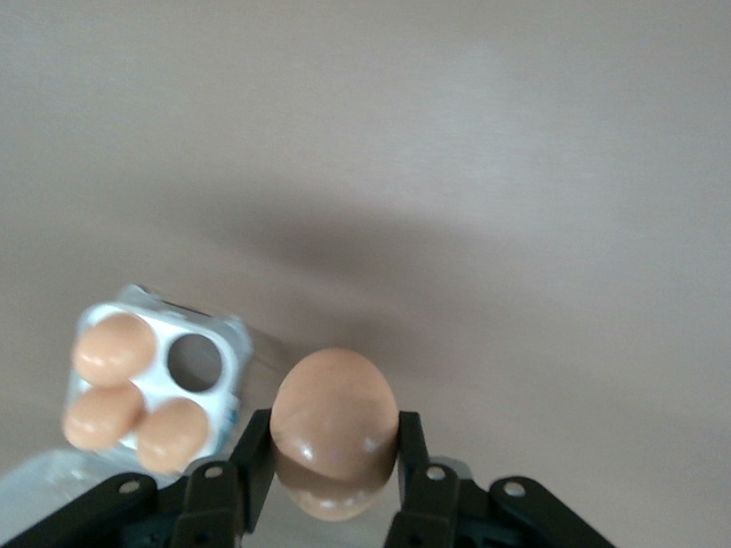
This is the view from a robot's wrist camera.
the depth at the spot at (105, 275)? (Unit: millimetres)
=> The depth is 307 mm.
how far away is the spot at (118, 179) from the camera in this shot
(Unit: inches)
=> Estimated at 11.6 in.
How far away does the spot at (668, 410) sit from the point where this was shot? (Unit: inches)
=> 11.4 in or so.
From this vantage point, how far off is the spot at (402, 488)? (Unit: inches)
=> Somewhere near 5.0 in.
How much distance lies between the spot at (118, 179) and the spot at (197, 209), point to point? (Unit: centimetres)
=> roughly 5.8 cm
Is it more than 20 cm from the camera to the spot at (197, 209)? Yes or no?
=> Yes.
